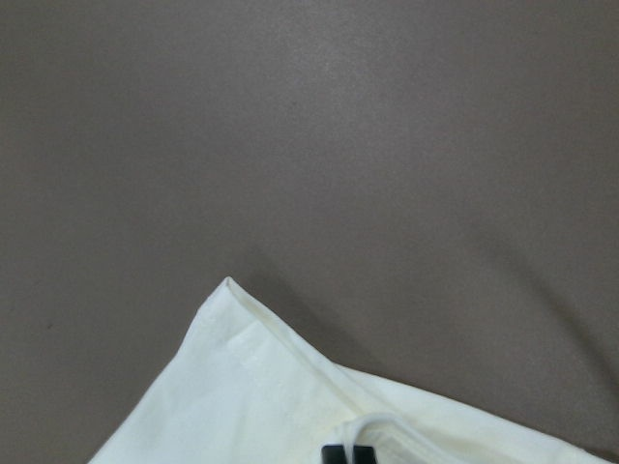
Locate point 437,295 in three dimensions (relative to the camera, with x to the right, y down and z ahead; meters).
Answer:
(0.053, 0.027, 0.188)

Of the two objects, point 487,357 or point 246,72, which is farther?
point 246,72

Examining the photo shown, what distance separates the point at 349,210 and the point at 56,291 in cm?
14.3

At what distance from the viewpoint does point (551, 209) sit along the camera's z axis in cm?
18.6

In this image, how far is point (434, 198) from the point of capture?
0.192 m

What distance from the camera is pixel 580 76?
18.9 cm

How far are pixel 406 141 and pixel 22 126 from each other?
18.7 centimetres

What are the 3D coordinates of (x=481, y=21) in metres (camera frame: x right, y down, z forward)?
(0.075, -0.092, 0.196)

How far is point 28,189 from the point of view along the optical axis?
218 millimetres

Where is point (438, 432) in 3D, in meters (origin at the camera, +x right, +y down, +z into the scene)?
(0.051, 0.081, 0.179)

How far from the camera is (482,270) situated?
0.187m

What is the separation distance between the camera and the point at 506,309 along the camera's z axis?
7.26 inches

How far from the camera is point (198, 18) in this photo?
0.701ft

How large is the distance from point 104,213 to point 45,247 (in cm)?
3.4

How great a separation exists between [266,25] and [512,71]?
11.2 cm

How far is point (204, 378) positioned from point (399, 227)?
107mm

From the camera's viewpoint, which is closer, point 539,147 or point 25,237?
point 539,147

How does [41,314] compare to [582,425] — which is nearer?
[582,425]

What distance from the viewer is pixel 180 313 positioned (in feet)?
0.664

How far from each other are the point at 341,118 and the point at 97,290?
13.8 cm

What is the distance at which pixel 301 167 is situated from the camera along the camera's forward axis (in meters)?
0.201
